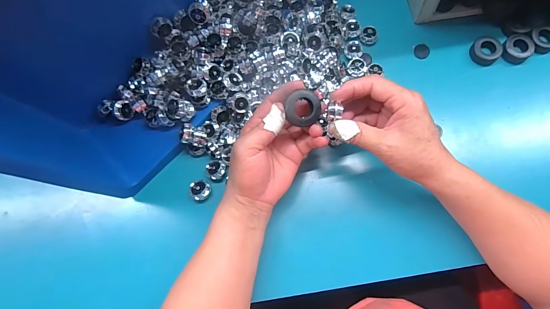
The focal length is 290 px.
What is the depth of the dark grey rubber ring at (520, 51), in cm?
39.5
